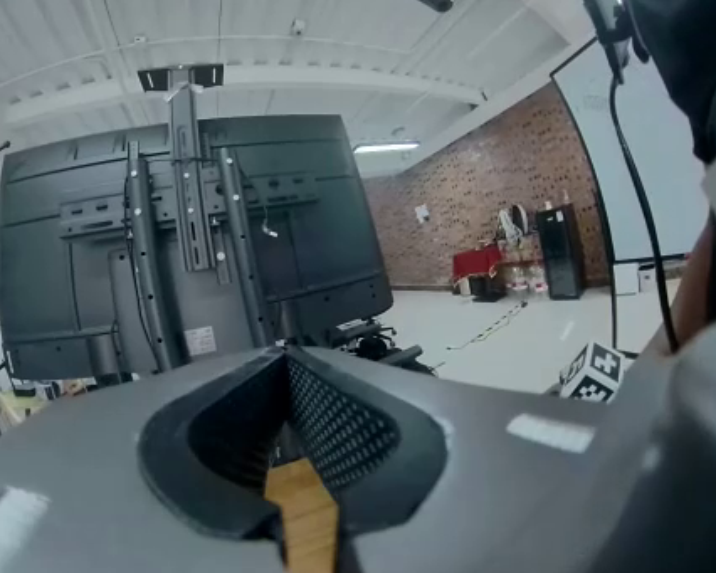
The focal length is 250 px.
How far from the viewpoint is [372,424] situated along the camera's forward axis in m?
0.076

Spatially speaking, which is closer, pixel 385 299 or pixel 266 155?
pixel 266 155

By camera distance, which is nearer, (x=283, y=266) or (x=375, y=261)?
(x=283, y=266)

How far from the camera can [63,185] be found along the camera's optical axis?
1.094ft

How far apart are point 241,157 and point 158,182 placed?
0.248m

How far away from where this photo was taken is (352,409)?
3.22 inches

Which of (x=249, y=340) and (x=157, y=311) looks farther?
(x=249, y=340)

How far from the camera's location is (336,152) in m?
0.754

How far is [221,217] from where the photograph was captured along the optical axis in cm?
48.7

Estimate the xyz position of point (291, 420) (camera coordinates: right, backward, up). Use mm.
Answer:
(-27, -109, -61)

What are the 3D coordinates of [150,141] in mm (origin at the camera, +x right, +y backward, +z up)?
(-556, -462, 380)

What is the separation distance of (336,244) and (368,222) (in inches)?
5.45

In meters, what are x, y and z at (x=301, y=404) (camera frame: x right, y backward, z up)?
(-0.021, -0.103, -0.050)

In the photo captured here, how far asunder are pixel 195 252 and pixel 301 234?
0.953 feet

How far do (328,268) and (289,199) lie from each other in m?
0.223

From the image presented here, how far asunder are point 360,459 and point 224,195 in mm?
564

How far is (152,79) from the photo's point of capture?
16.49 inches

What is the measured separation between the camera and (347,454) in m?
0.085

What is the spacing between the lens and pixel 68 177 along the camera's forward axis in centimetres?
34.0

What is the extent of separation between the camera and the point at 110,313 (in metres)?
0.414

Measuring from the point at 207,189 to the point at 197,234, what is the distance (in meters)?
0.112
